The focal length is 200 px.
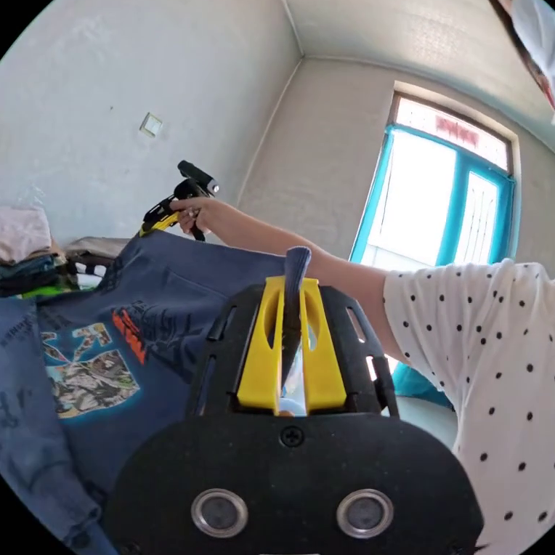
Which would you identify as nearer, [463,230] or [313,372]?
[313,372]

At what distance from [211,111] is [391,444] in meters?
1.568

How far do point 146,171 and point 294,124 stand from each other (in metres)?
1.284

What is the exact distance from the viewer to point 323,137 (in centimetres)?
141.2

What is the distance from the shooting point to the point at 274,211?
1.584 metres

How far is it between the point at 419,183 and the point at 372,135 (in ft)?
1.885

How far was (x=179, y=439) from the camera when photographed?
44 millimetres

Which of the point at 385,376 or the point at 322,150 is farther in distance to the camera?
the point at 322,150

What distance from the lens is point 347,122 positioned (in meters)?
1.339

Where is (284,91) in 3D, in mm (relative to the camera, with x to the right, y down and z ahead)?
(18, -1784, 1488)

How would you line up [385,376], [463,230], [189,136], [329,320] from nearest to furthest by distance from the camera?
[385,376], [329,320], [189,136], [463,230]

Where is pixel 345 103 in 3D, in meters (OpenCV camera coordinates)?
(0.552, -1.516, 1.325)

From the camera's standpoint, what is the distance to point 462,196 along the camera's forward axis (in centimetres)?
121.0

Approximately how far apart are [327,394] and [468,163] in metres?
2.242

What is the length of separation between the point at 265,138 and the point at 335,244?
3.736 feet

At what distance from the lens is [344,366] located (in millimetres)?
69

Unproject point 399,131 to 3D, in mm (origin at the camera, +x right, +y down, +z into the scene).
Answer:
(1042, -1291, 1305)

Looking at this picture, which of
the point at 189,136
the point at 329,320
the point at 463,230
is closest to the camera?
the point at 329,320

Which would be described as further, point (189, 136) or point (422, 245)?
point (422, 245)

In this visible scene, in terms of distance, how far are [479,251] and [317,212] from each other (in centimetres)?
151.6

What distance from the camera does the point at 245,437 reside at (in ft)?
0.150

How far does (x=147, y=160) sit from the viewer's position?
33.90 inches

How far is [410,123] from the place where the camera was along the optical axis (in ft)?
4.158
